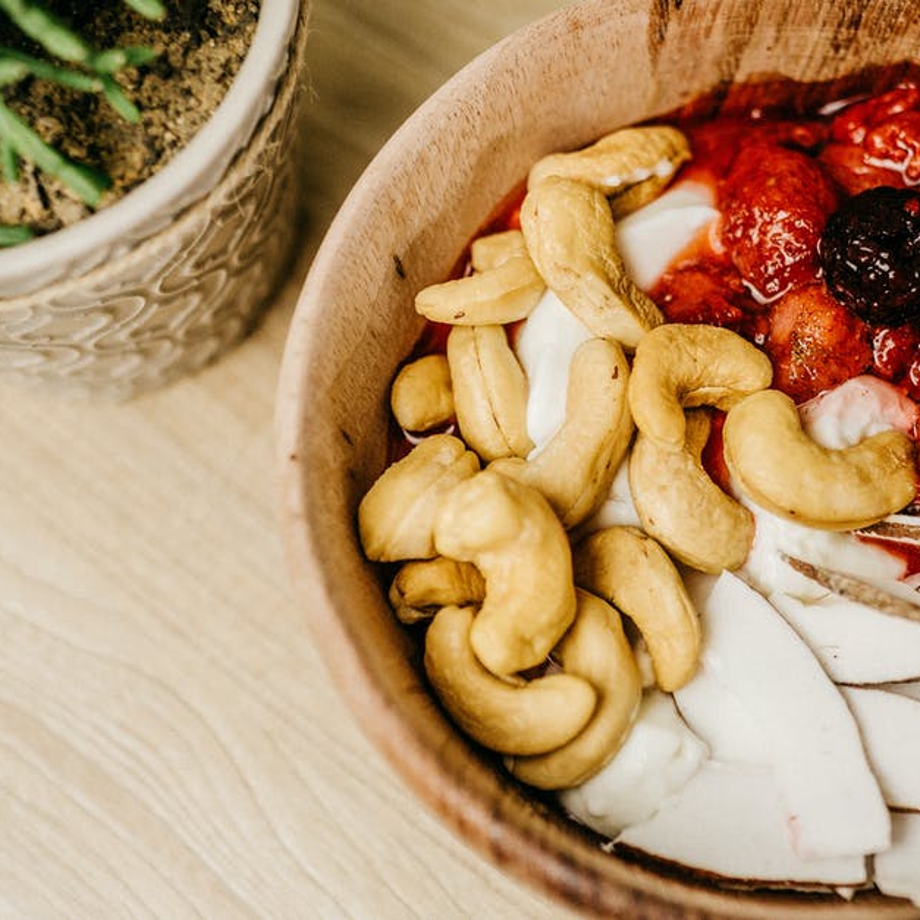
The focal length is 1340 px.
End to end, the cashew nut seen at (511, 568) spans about 1.0 in.
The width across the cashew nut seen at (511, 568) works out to 0.6 in.
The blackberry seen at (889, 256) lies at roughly 7.3 in from the camera.
